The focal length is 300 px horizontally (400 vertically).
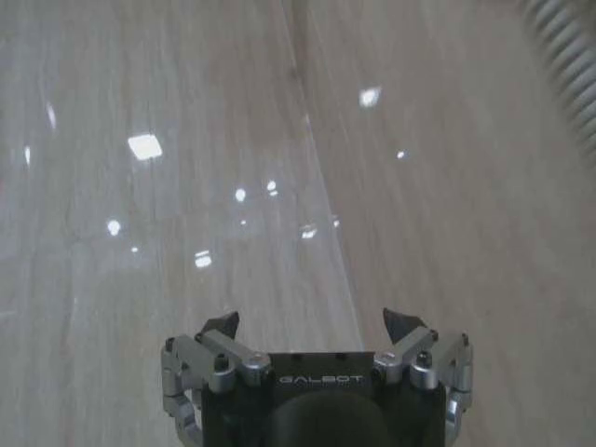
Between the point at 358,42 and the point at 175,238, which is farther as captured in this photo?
the point at 175,238

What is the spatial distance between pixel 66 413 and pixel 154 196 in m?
0.44

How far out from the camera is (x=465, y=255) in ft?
1.21

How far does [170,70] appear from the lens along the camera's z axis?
0.97m

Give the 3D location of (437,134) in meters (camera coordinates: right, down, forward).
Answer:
(0.176, -0.094, 0.391)

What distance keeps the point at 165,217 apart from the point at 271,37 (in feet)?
1.95

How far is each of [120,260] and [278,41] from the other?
733 mm

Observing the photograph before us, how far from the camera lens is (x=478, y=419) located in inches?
15.18

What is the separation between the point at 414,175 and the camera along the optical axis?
0.45 metres

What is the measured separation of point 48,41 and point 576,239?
136.5 cm

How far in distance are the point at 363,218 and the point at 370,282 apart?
4.36 inches

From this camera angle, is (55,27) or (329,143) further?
(55,27)

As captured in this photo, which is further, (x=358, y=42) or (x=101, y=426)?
(x=101, y=426)

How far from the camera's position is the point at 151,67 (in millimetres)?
970

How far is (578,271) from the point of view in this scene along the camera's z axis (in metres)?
0.24

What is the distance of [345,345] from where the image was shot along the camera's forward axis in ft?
2.48

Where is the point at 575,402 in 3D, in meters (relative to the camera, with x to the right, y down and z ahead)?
(0.235, 0.111, 0.257)

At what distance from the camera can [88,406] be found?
2.230ft

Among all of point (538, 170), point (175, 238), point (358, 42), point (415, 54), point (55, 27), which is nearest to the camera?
point (538, 170)

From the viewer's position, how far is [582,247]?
0.23m

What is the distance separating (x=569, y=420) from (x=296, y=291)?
59.7 centimetres

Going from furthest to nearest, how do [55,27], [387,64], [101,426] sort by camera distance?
[55,27] > [101,426] > [387,64]

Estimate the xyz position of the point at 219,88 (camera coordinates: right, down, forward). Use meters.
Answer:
(-0.270, -0.346, 0.971)
